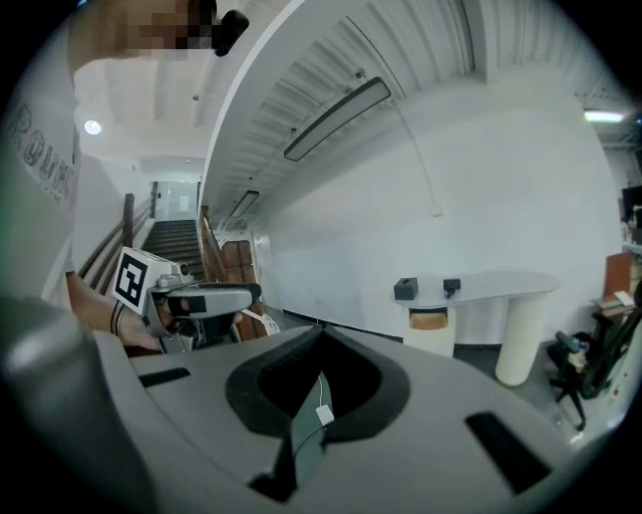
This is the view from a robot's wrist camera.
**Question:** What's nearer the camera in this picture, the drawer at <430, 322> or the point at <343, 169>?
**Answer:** drawer at <430, 322>

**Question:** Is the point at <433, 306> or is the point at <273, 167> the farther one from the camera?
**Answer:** point at <273, 167>

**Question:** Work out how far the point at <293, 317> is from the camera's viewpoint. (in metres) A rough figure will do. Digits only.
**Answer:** 2.8

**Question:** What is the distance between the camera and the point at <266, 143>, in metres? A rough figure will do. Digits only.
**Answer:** 1.6

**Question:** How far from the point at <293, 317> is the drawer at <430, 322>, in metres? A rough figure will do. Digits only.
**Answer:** 2.5

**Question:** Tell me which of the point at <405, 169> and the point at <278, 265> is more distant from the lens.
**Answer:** point at <278, 265>

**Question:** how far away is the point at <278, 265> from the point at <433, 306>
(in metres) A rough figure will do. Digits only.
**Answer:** 2.9

